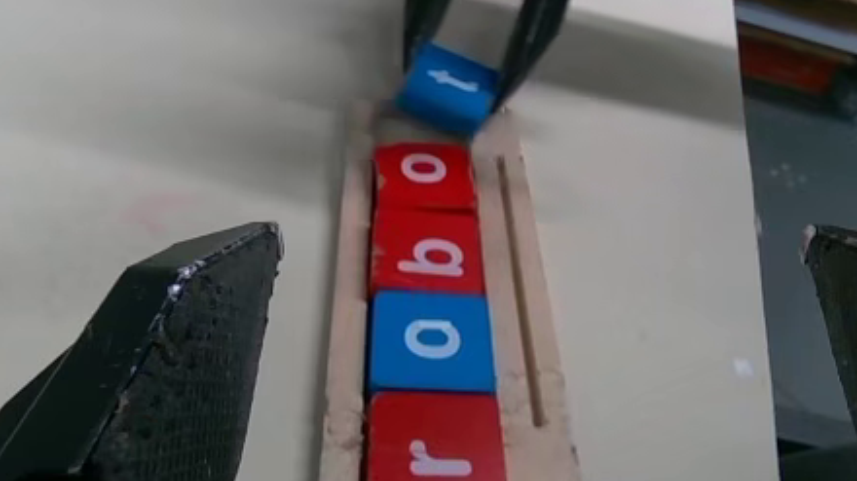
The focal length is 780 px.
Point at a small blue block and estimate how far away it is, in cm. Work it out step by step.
Position in the image: (427, 337)
Endpoints: (371, 341), (491, 341)
Apparent size = 491 - 371 = 120 px
True size ≈ 3.2 cm
Depth = focal length · true size / apparent size = 780 · 3.2 / 120 = 20.8 cm
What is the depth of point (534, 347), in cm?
21.7
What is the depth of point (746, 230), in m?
0.28
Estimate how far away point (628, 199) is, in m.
0.28
